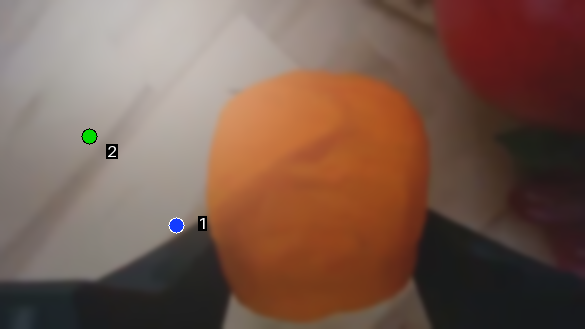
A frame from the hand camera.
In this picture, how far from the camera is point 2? Roughly 153 millimetres from the viewpoint.
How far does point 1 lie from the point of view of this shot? About 152 millimetres.
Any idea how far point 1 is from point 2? Estimated: 58 millimetres.
